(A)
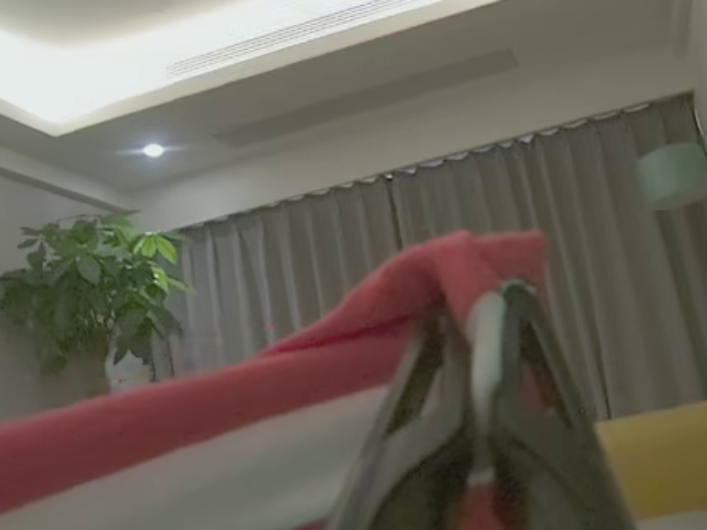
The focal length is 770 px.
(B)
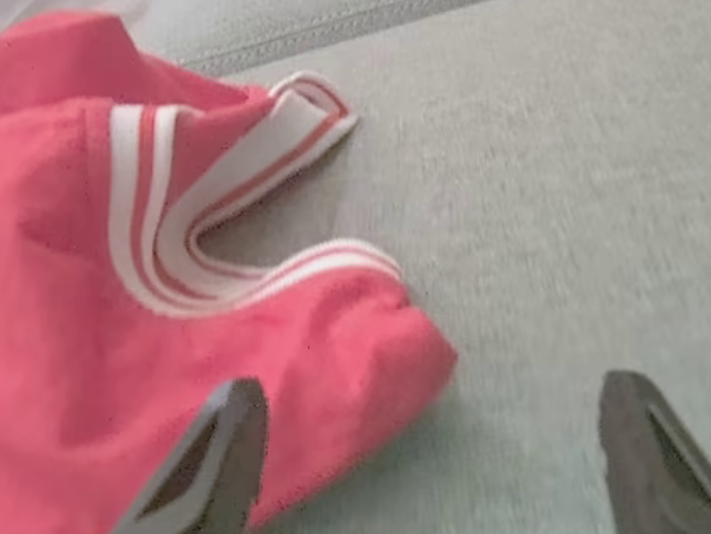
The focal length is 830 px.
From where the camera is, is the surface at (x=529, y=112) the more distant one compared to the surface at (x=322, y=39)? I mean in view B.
no

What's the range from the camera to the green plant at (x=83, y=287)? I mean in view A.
The depth is 3.32 m.

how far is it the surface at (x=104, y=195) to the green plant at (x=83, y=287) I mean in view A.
Somewhere around 0.98 m.

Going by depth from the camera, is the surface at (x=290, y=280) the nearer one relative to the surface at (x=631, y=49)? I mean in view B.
yes

